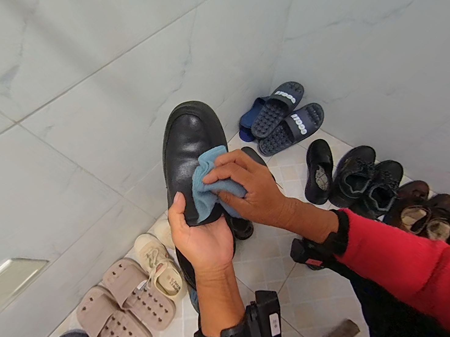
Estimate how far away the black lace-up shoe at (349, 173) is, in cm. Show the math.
Edge pixels: (363, 145), (343, 207)
Actual size across the line of sight ≈ 26.1 cm
Size in the image = √((363 − 343)² + (207 − 145)²) = 65 px
Focal length ≈ 200 px
Distance = focal length × actual size / size in the image = 200 × 26.1 / 65 = 80.3 cm
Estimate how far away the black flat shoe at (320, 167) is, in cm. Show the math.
Edge pixels: (320, 138), (317, 205)
Actual size across the line of sight ≈ 27.2 cm
Size in the image = √((320 − 317)² + (205 − 138)²) = 67 px
Distance = focal length × actual size / size in the image = 200 × 27.2 / 67 = 81.2 cm
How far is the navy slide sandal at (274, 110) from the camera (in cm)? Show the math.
Edge pixels: (300, 83), (253, 135)
Actual size across the line of sight ≈ 27.5 cm
Size in the image = √((300 − 253)² + (135 − 83)²) = 70 px
Distance = focal length × actual size / size in the image = 200 × 27.5 / 70 = 78.6 cm
